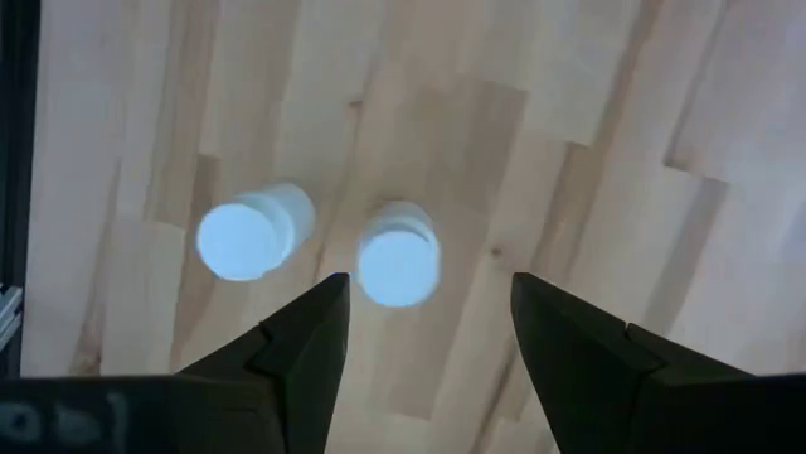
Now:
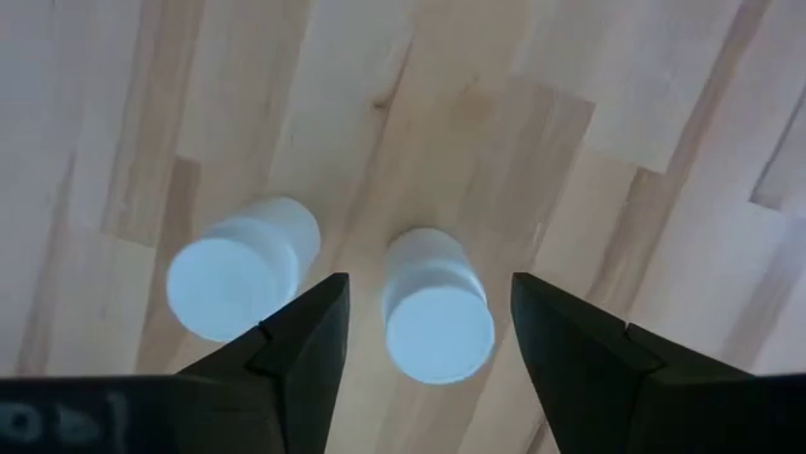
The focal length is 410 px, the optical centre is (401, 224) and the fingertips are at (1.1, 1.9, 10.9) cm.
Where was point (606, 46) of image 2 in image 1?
[533, 44]
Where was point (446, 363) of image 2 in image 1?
[404, 290]
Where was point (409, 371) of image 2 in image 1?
[378, 298]
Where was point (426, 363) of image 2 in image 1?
[389, 291]
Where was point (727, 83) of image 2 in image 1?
[634, 69]
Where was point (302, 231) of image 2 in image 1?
[301, 210]
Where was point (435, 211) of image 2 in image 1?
[405, 187]
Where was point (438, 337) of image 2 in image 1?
[398, 271]
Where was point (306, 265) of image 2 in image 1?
[303, 239]
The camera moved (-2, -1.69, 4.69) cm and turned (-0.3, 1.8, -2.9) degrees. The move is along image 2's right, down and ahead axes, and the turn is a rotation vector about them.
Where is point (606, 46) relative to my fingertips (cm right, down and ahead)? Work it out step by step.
Same point in image 1: (533, 44)
Lens distortion: small
With the camera's turn undone = (533, 44) rotated by (0.3, -1.8, 2.9) degrees = (528, 50)
Shift in x = 528 - 606 = -78 px
Pixels from centre = 528 - 401 = 127 px
Depth = (focal length × move right - pixels from centre × move ahead) / shift = (410 × (-2) - 127 × 4.69) / (-78) = (-820 - 595.63) / (-78) = -1415.63 / (-78) = 18.1 cm
Right of the camera = (x - centre x) × depth / focal length = (606 - 401) × 18.1 / 410 = 9.1 cm
Down from the camera = (y - centre y) × depth / focal length = (46 - 224) × 18.1 / 410 = -7.9 cm
From the fingertips = (right, down, depth) - fingertips = (9.1, -7.9, 18.1) - (1.1, 1.9, 10.9) = (8.0, -9.8, 7.2) cm
Would the fingertips close on that exact spot? no
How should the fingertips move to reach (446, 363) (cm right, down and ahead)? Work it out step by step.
Same point in image 1: (404, 290)
Lens distortion: small
With the camera's turn undone = (404, 290) rotated by (0.3, -1.8, 2.9) degrees = (388, 288)
Shift in y = 288 - 363 = -75 px
Pixels from centre = 288 - 224 = 64 px
Depth = (focal length × move down - pixels from centre × move ahead) / shift = (410 × (-1.69) - 64 × 4.69) / (-75) = (-692.9 - 300.16) / (-75) = -993.06 / (-75) = 13.2 cm
Right of the camera = (x - centre x) × depth / focal length = (446 - 401) × 13.2 / 410 = 1.4 cm
Down from the camera = (y - centre y) × depth / focal length = (363 - 224) × 13.2 / 410 = 4.5 cm
From the fingertips = (right, down, depth) - fingertips = (1.4, 4.5, 13.2) - (1.1, 1.9, 10.9) = (0.3, 2.6, 2.3) cm
Would the fingertips close on that exact spot? no
